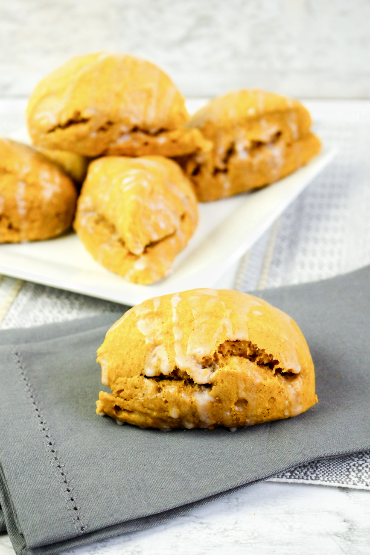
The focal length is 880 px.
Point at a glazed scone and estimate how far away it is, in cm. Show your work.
Location: (205, 363)
Edges: (98, 362), (311, 360)
Span in the image = √((311 − 98)² + (362 − 360)²) = 213 px
True span ≈ 9.5 cm
Depth = focal length × true span ÷ span in the image = 880 × 9.5 ÷ 213 = 39.2 cm
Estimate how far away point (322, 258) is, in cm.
56.7
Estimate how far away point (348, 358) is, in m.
0.431
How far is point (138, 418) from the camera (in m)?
0.389
